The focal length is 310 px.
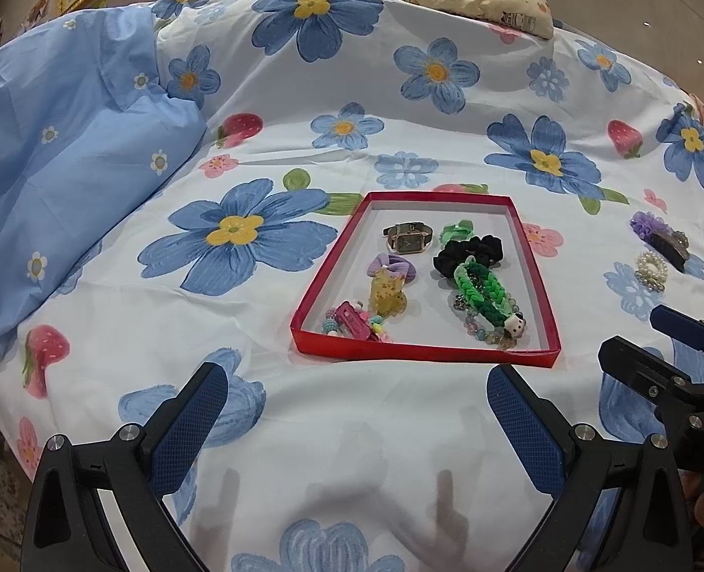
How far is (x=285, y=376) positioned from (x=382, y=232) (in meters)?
0.261

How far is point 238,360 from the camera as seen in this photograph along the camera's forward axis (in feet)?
0.653

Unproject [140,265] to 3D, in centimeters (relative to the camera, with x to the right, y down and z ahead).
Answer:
(-29.0, -2.6, 35.6)

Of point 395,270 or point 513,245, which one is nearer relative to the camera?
point 395,270

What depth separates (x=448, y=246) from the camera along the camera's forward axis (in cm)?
33.0

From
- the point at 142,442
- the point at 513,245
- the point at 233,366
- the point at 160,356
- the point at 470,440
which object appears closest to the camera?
the point at 142,442

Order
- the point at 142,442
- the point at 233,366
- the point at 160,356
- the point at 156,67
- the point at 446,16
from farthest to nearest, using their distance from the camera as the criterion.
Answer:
the point at 156,67 → the point at 446,16 → the point at 160,356 → the point at 233,366 → the point at 142,442

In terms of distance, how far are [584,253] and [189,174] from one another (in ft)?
2.254

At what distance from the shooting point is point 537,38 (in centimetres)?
43.8

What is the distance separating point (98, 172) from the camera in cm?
38.8

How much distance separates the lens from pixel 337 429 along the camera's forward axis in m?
0.158

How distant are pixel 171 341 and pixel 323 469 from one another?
19.2 centimetres

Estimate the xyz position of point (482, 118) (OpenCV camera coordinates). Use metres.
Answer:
(0.273, -0.349, 0.544)

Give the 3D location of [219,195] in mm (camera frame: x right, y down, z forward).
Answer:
(-228, -154, 487)

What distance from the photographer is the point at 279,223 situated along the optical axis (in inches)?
16.34

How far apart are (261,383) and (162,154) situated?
563mm

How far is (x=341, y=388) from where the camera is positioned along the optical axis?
0.178 m

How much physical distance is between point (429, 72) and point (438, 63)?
34 millimetres

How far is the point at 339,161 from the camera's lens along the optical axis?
54.0 cm

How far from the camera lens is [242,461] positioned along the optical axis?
14.3 centimetres

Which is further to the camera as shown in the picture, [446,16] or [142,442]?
[446,16]

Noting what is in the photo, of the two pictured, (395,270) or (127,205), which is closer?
(395,270)

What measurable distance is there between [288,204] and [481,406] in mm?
384
